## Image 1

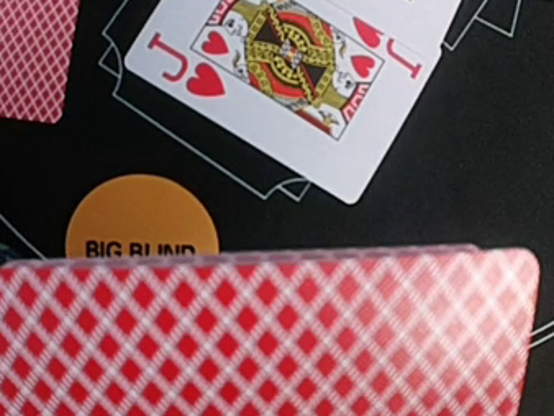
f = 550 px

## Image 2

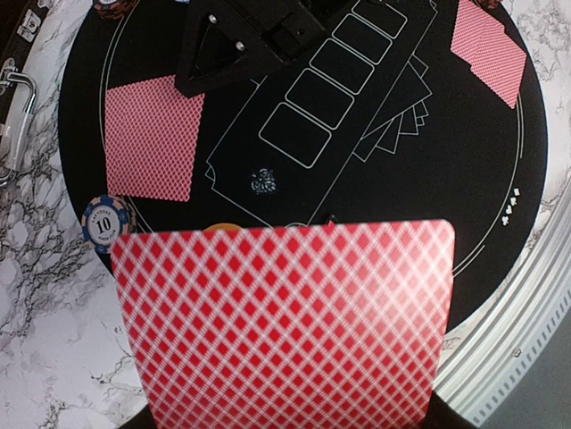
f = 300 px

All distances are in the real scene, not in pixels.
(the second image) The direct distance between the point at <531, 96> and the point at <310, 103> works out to 252 mm.
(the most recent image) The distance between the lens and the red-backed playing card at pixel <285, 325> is 50 mm.
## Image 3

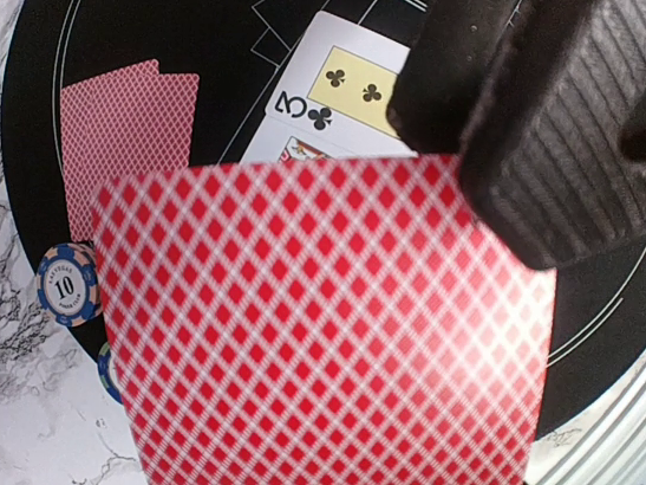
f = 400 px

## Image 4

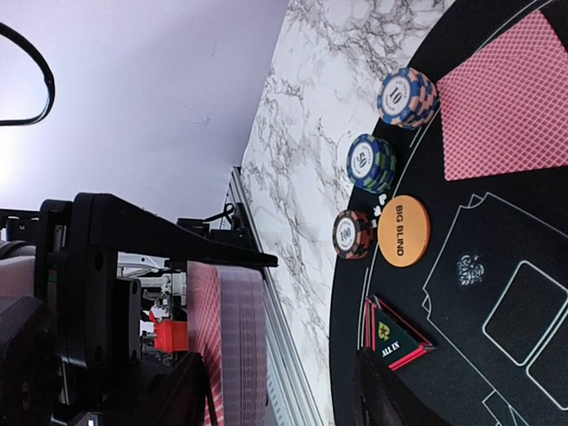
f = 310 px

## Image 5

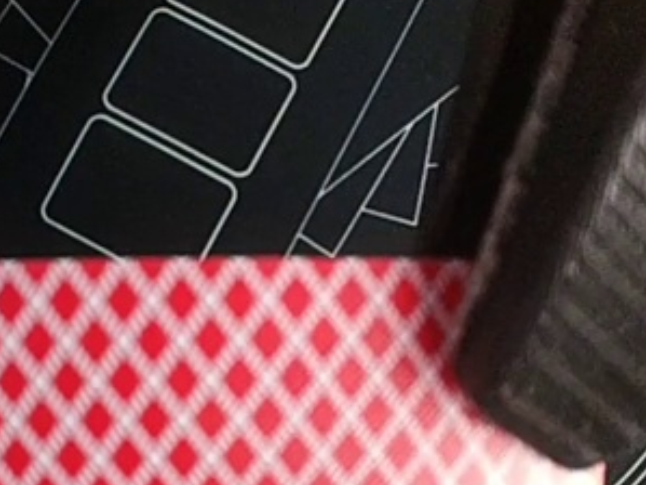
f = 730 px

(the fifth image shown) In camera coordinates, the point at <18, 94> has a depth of 187 mm.
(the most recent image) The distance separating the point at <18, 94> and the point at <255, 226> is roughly 76 mm.
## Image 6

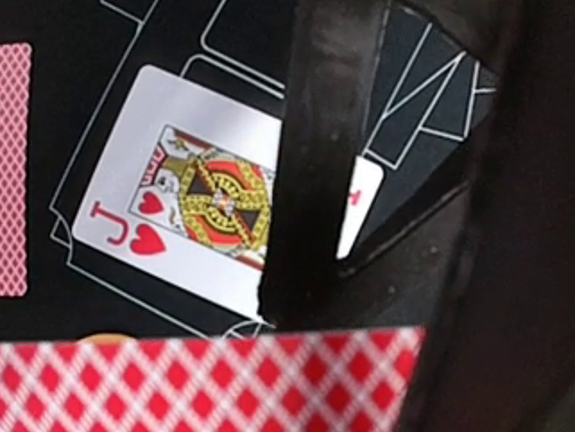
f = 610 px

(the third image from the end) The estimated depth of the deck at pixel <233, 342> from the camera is 79 mm.
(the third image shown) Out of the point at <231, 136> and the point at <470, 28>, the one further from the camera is the point at <231, 136>.
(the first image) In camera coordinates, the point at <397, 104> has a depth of 180 mm.
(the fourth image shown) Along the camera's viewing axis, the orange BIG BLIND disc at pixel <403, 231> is 195 mm out.
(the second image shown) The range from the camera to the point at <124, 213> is 185 mm.
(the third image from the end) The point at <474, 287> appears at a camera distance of 142 mm.
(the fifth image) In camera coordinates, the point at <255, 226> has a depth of 201 mm.
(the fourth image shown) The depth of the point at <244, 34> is 500 mm.
